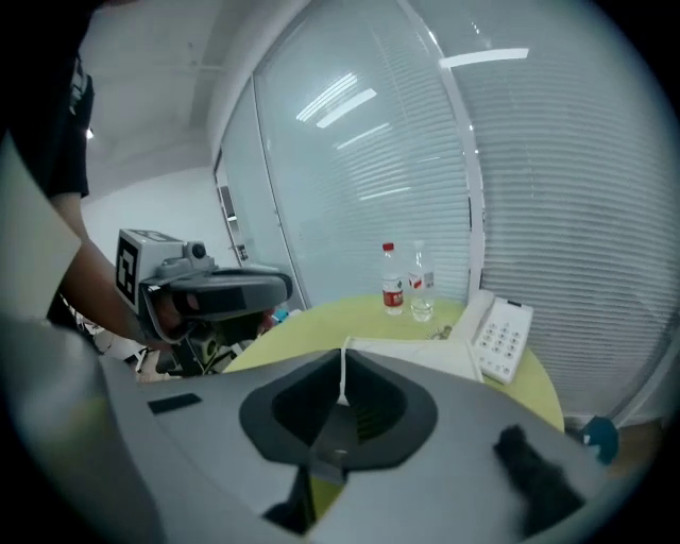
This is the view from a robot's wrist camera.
> Say how far the surface at x=269, y=238 is from the surface at x=459, y=138. In centimetres, please. Roughly is fine. Number only.
134
> I want the one farther from the camera, the surface at x=392, y=363 or the surface at x=255, y=295.
surface at x=255, y=295
> The surface at x=444, y=342 vs the surface at x=444, y=384: how much deeper into the scene is the first? In centimetres, please. Roughly is fine. Number only.
21
